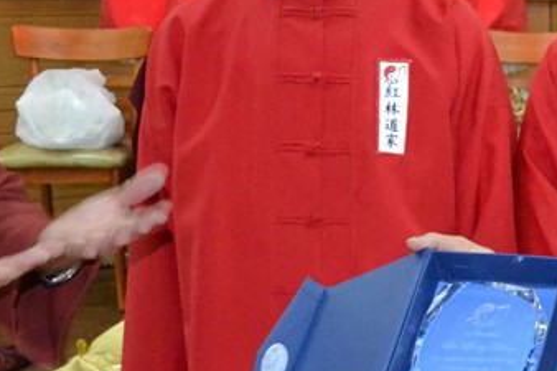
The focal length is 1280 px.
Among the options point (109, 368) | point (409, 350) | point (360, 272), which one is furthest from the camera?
point (109, 368)

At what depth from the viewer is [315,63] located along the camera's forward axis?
2.38 m

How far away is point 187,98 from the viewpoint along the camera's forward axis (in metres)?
2.40

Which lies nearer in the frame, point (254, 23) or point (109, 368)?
point (254, 23)

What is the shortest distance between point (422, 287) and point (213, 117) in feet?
2.57

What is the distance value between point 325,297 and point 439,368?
266mm

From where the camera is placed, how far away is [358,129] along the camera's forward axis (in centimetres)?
234

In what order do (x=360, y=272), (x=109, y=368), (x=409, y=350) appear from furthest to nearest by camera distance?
1. (x=109, y=368)
2. (x=360, y=272)
3. (x=409, y=350)

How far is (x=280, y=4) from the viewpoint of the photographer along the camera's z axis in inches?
95.0

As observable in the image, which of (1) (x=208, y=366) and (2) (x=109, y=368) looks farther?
(2) (x=109, y=368)

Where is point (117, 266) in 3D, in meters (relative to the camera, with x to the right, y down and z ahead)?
(-0.70, 0.35, 5.74)

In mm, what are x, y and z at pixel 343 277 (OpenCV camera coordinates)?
(118, 167, 2334)

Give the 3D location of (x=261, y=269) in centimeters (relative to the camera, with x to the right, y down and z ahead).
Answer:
(-3, 15, 237)

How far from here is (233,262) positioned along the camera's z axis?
93.3 inches

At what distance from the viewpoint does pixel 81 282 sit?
205 cm

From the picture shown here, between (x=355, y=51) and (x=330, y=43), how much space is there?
5cm

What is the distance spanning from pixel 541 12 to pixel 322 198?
440 centimetres

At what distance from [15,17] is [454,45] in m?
4.70

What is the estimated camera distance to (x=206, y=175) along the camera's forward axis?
237 centimetres

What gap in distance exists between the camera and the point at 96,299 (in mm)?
6083

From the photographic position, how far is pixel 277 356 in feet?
5.71

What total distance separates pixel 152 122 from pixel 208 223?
0.76 ft

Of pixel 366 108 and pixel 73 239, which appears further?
pixel 366 108
